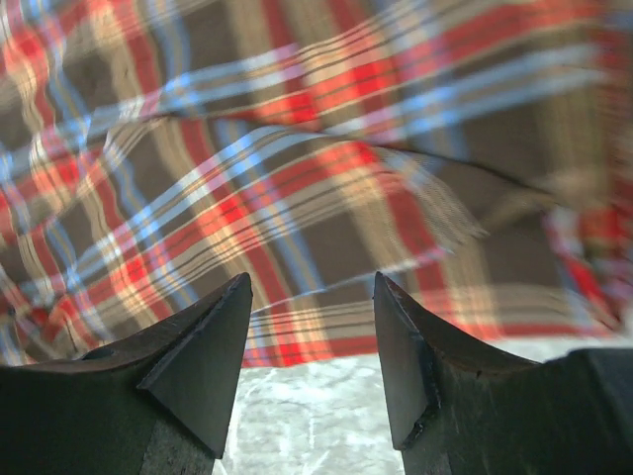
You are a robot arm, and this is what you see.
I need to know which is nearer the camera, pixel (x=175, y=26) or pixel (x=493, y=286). pixel (x=493, y=286)
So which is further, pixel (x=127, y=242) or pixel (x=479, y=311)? pixel (x=127, y=242)
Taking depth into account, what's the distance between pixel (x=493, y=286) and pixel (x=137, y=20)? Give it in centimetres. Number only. 30.7
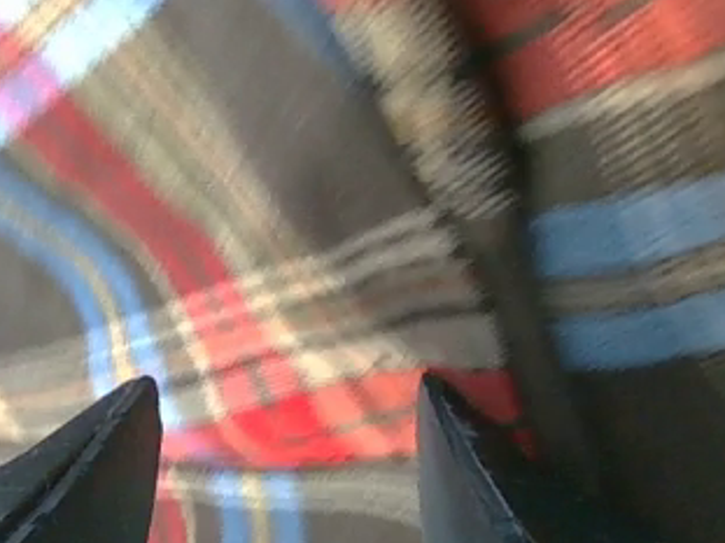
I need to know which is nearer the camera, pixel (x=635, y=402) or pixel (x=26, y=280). pixel (x=635, y=402)
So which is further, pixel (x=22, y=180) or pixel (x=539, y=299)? pixel (x=22, y=180)
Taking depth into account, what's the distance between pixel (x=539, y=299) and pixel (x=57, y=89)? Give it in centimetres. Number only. 8.8
